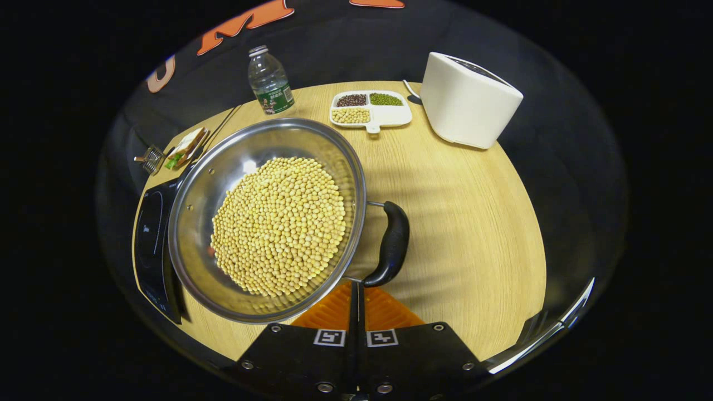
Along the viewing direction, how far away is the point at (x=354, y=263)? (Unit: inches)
7.2 inches.

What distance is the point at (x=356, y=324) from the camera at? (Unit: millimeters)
78 millimeters.

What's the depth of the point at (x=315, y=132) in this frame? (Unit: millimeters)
204 millimeters.

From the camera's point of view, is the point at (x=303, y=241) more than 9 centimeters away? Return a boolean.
True

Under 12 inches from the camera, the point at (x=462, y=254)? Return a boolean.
True

